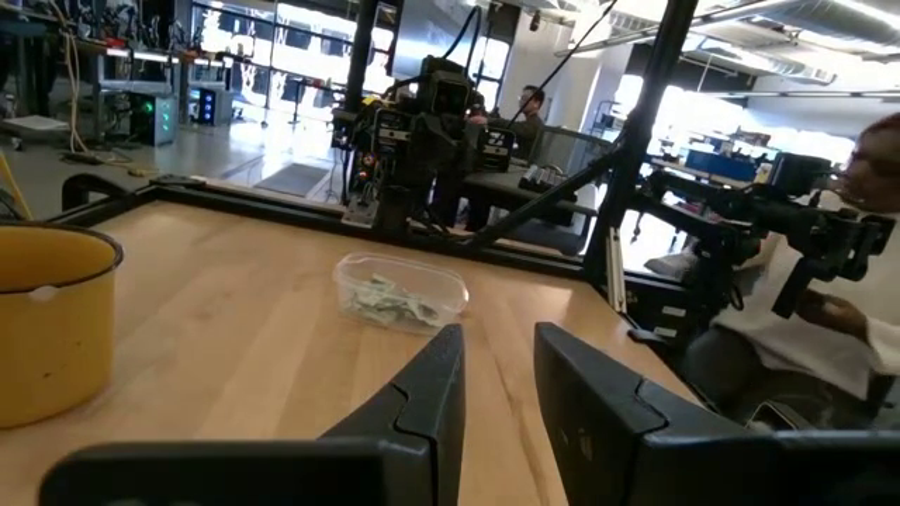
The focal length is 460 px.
- The bin near (61, 260) — how far ahead of the fingertips along the approach axis? Roughly is fine.
- 20 centimetres.
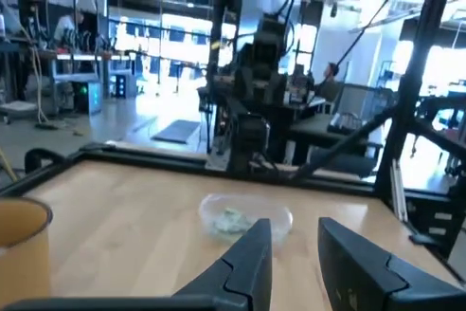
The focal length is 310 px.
- The bin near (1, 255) — how far ahead of the fingertips along the approach axis? Roughly is fine.
- 12 centimetres.
